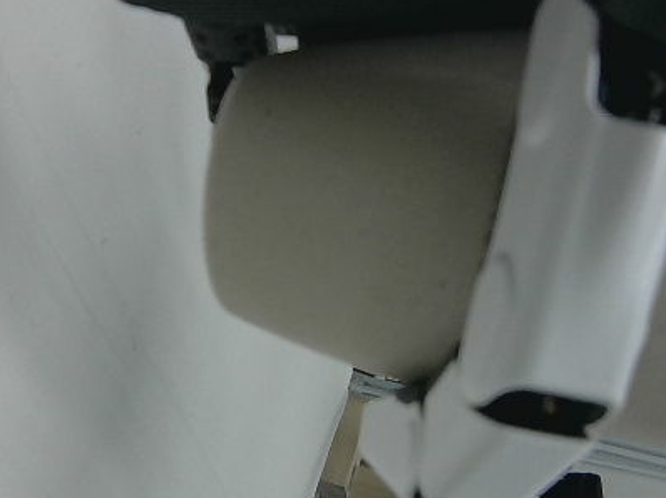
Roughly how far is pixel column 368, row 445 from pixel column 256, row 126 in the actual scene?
about 5.5 cm
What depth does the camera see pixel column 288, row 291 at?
about 10.8 cm
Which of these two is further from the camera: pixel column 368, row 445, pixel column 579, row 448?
pixel column 368, row 445
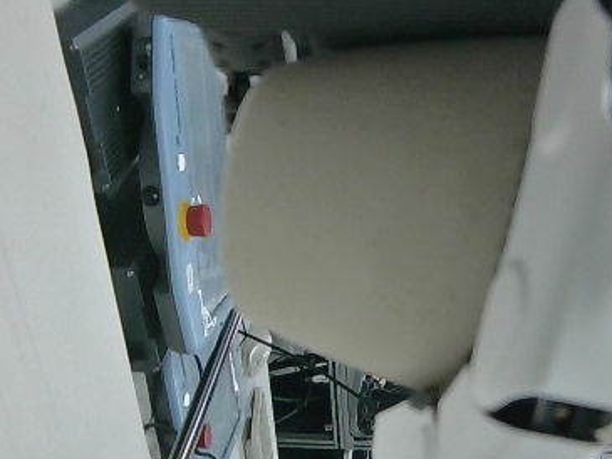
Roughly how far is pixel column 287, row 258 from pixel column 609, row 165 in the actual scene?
about 4.4 cm
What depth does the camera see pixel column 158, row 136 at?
about 60.6 cm
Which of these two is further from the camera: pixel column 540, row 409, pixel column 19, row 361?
pixel column 19, row 361
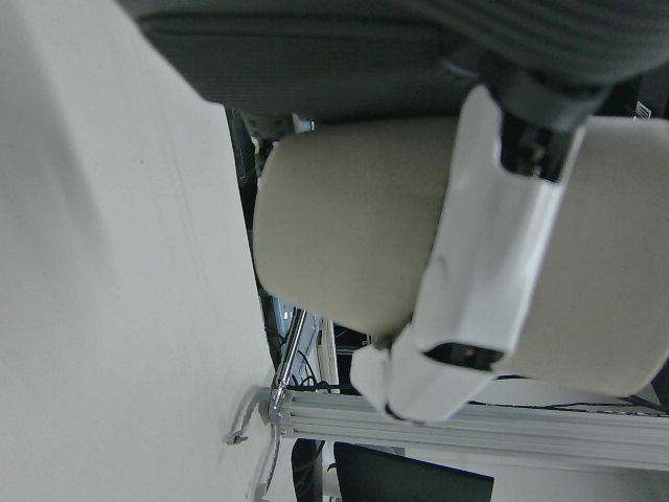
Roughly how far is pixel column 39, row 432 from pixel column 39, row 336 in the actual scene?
about 5.3 cm
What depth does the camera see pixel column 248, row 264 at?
about 55.5 cm
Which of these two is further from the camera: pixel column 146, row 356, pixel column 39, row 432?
pixel column 146, row 356
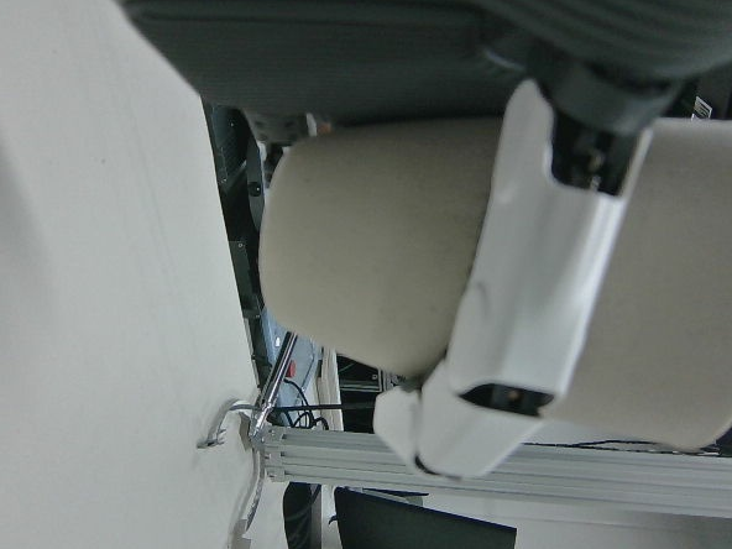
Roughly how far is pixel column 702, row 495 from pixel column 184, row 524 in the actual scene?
about 53.6 cm
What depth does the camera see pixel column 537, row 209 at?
about 7.6 cm
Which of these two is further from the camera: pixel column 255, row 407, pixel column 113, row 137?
pixel column 255, row 407
